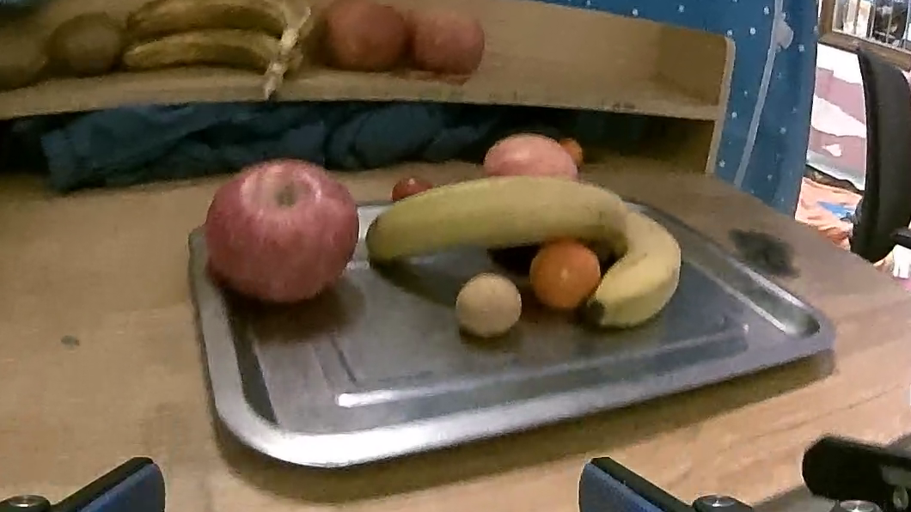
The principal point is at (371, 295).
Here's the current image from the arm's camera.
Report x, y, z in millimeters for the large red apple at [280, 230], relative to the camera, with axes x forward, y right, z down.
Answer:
256, -36, -32
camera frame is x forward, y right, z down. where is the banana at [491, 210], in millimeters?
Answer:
284, 54, -44
